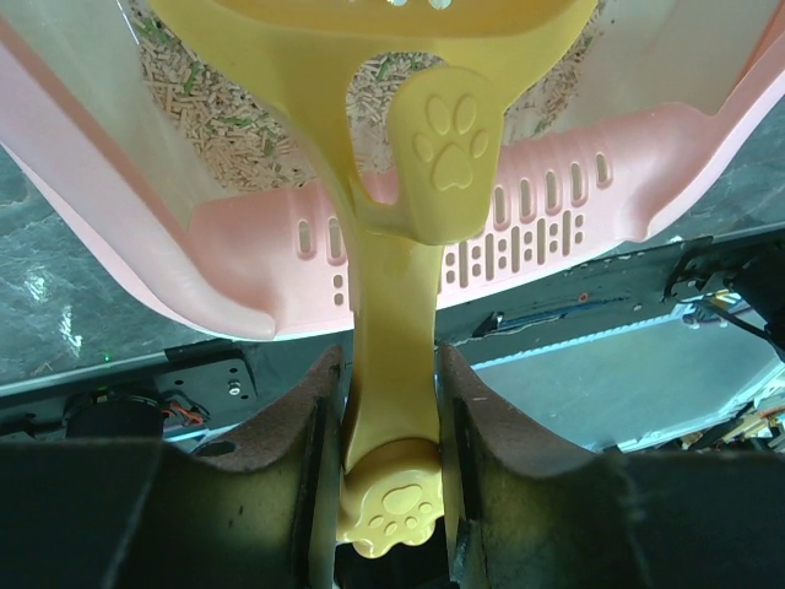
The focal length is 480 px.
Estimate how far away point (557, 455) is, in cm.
7.2
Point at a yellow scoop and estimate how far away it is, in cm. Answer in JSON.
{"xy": [296, 52], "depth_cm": 8.2}
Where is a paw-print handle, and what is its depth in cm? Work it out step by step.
Location: (445, 119)
Endpoints: (421, 242), (459, 67)
Apparent span = √((459 − 421)² + (242 − 67)²) = 179 px
Actual span ≈ 3.1 cm
Depth = focal length × actual span / apparent span = 480 × 3.1 / 179 = 8.3 cm
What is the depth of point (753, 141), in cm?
36.7
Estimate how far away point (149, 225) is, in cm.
13.5
